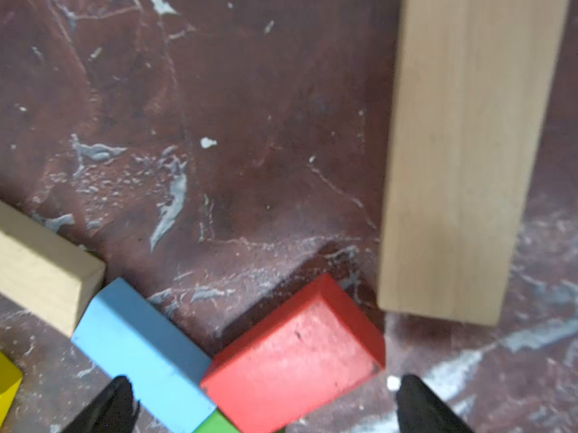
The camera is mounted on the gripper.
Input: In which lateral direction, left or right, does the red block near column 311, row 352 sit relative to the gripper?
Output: right
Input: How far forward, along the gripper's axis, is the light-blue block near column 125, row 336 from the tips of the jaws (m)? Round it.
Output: 0.03
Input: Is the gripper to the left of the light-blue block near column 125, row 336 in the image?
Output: no
